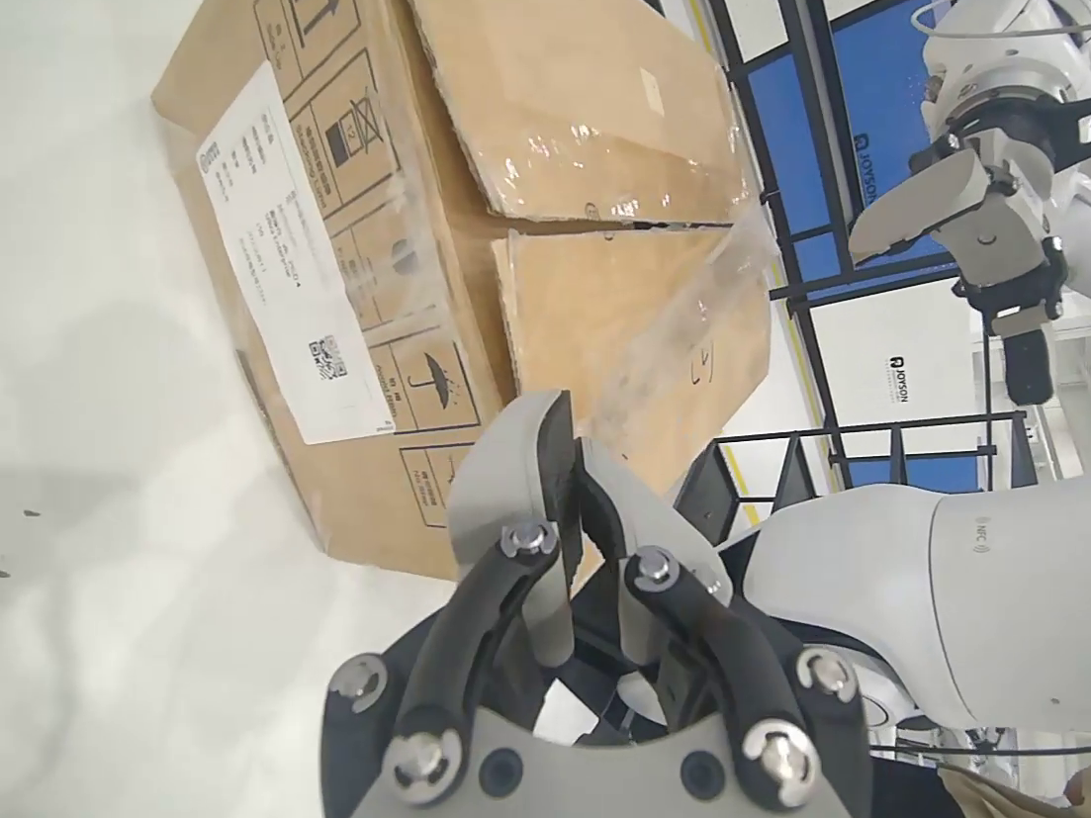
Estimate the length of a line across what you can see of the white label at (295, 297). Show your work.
Real span ≈ 12.8 cm
Edge pixels: (230, 103), (344, 439)
Span in the image = √((344 - 230)² + (439 - 103)²) = 355 px
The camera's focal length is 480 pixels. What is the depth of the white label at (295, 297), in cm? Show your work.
Depth = focal length × real span / span in the image = 480 × 12.8 / 355 = 17.3 cm
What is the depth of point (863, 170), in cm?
254.2
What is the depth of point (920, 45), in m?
2.120
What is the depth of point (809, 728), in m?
0.064
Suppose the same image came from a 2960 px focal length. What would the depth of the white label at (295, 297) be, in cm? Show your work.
Depth = focal length × real span / span in the image = 2960 × 12.8 / 355 = 106.7 cm
